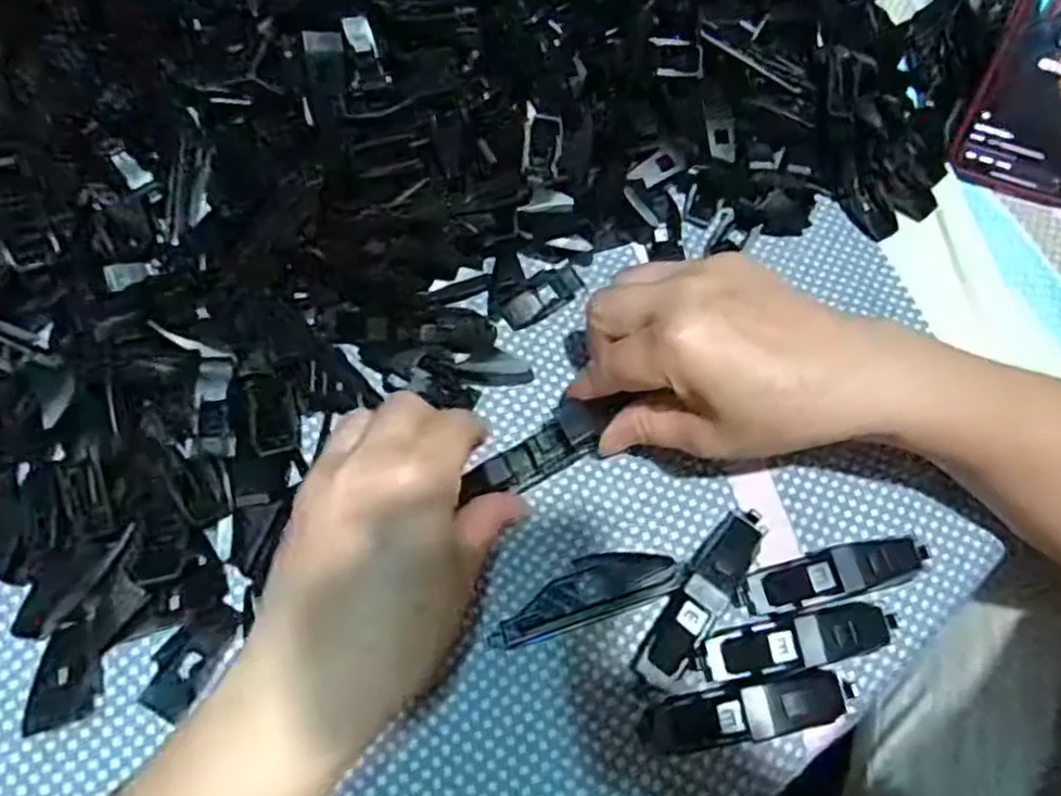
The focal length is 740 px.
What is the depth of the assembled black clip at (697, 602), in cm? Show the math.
Opposite edges: (753, 512), (653, 688)
Physical size ≈ 8.1 cm
Size in pixels = √((753 - 653)² + (688 - 512)²) = 202 px
Depth = focal length × physical size / size in pixels = 740 × 8.1 / 202 = 29.7 cm
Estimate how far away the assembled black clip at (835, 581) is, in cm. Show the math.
Opposite edges: (740, 596), (929, 553)
Physical size ≈ 7.9 cm
Size in pixels = √((929 - 740)² + (596 - 553)²) = 194 px
Depth = focal length × physical size / size in pixels = 740 × 7.9 / 194 = 30.1 cm
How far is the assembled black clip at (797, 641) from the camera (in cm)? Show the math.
Opposite edges: (699, 662), (896, 620)
Physical size ≈ 7.7 cm
Size in pixels = √((896 - 699)² + (662 - 620)²) = 201 px
Depth = focal length × physical size / size in pixels = 740 × 7.7 / 201 = 28.3 cm
